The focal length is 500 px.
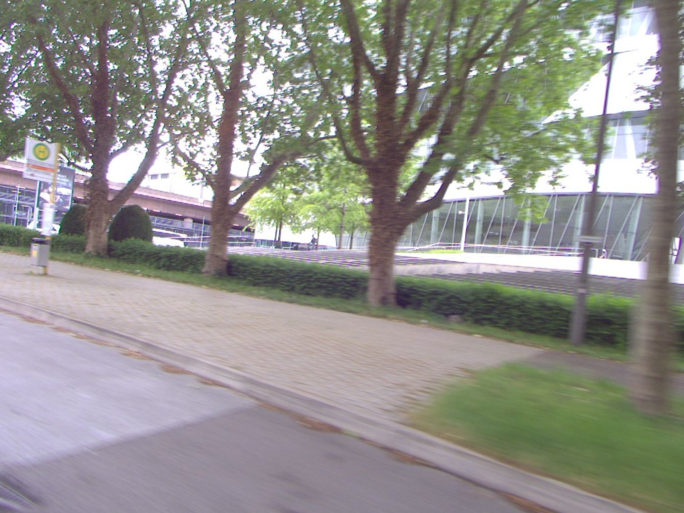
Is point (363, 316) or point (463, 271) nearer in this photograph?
point (363, 316)

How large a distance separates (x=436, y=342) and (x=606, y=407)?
175 inches

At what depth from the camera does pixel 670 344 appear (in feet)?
17.8

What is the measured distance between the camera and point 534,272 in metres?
25.3

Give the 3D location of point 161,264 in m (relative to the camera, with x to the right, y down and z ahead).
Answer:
(-7.40, 0.32, 20.69)

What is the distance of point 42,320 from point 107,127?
1660 centimetres

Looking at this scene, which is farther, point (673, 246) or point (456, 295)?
point (456, 295)

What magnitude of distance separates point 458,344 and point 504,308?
14.4 ft

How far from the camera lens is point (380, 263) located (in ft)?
49.1

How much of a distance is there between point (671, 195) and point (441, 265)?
2233cm

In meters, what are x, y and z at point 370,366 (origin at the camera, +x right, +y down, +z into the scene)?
(0.39, 1.42, 6.72)

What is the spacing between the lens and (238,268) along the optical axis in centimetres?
1894

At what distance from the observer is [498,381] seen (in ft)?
20.9

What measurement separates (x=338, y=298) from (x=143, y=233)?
1218 centimetres

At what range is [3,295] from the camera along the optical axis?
9445mm

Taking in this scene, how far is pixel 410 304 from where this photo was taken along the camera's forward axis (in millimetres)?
16419

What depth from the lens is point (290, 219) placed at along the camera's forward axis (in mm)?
47707

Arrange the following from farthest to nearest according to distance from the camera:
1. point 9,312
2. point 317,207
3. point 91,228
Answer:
point 317,207
point 91,228
point 9,312

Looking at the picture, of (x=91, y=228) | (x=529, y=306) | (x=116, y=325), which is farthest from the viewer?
(x=91, y=228)

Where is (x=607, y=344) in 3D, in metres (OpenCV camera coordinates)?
(6.60, 2.11, 12.42)

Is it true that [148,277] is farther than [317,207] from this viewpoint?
No

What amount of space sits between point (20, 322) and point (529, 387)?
298 inches

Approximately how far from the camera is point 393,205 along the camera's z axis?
1508cm
